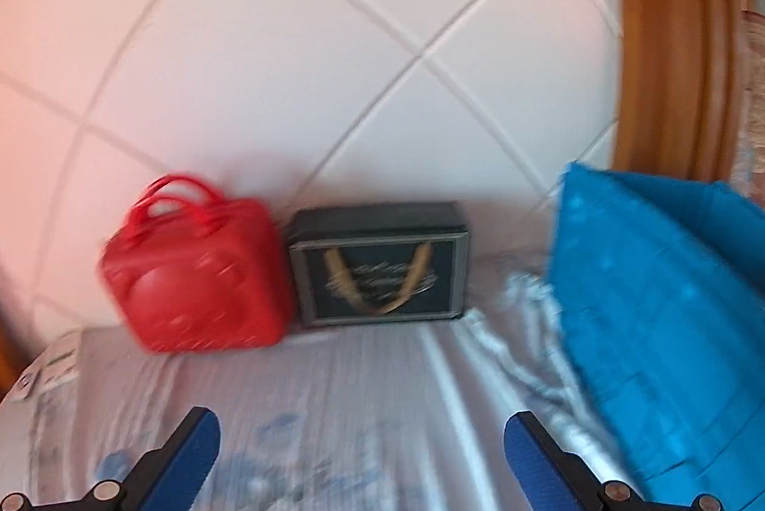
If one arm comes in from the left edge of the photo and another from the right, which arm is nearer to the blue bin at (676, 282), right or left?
right

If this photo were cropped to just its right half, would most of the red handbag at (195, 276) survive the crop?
no

